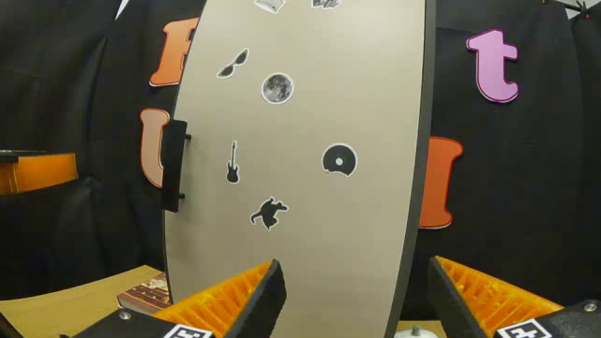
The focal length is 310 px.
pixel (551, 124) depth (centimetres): 74
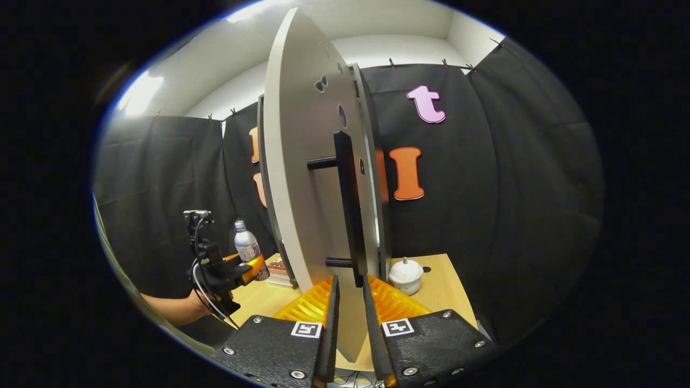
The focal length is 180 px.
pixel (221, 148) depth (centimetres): 81
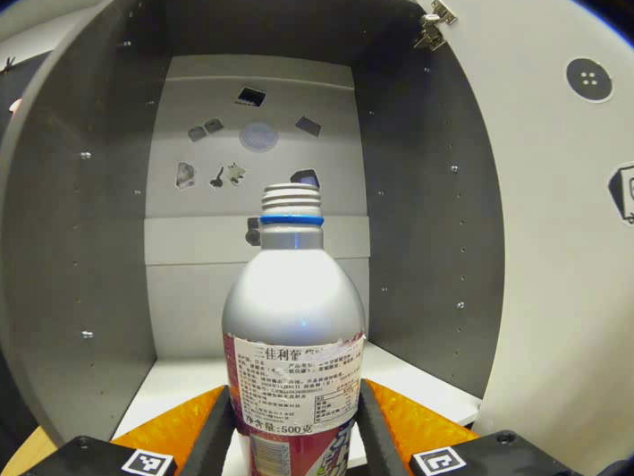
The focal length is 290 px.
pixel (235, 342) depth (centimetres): 10
